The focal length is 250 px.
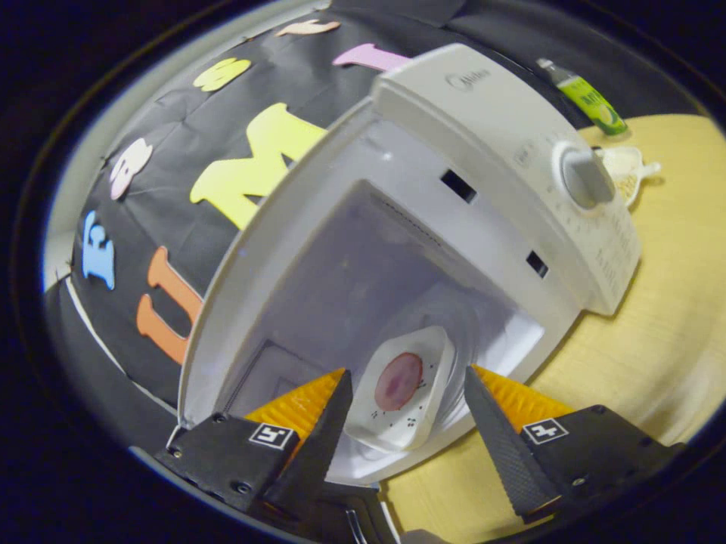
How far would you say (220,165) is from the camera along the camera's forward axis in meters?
0.471

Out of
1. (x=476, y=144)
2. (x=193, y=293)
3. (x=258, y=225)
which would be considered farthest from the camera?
(x=193, y=293)

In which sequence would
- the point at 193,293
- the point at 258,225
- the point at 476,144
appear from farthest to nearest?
the point at 193,293 → the point at 258,225 → the point at 476,144

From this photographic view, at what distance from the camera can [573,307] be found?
137 mm

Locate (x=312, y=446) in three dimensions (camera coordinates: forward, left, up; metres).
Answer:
(0.069, 0.023, -0.076)

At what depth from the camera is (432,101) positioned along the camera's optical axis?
0.076 meters

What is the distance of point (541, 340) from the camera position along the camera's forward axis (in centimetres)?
14.2

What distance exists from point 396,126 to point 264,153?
50.5 cm

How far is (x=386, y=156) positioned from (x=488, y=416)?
0.156m

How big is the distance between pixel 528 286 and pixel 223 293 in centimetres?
18.9

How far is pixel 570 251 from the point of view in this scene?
101 millimetres

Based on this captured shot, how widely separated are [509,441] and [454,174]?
147mm

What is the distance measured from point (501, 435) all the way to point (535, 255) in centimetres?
12.4

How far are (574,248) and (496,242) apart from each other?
0.049 metres

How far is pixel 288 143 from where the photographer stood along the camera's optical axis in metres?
0.473

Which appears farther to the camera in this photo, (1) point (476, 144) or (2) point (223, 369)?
(2) point (223, 369)

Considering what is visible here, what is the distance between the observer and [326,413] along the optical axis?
0.306 feet

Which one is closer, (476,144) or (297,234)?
(476,144)

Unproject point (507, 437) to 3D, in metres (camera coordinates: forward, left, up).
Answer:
(0.059, -0.053, -0.074)

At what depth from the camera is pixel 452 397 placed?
17.2 centimetres

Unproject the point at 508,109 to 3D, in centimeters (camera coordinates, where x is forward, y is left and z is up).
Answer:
(7.6, -6.7, 9.3)

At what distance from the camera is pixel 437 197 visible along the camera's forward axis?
118 mm

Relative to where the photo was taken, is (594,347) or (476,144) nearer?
(476,144)
